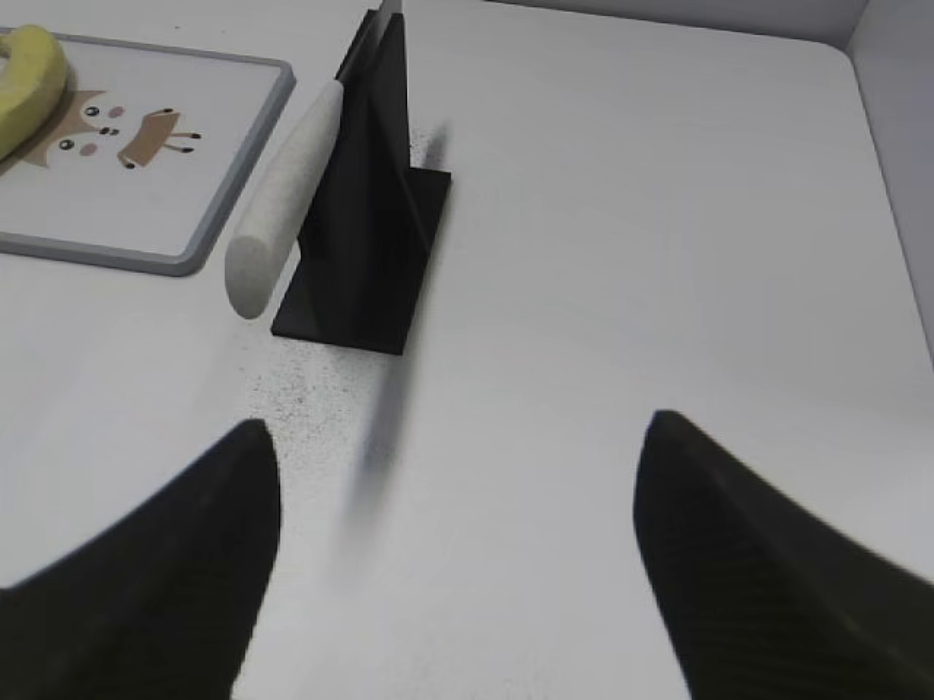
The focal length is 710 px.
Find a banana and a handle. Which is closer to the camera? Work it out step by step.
Banana: at (34, 76), depth ≈ 50.4 cm
Handle: at (270, 225), depth ≈ 26.7 cm
Compare the depths: 26.7 < 50.4
Closer to the camera: handle
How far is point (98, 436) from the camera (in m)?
0.377
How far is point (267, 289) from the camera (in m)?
0.268
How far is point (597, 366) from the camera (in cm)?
41.4
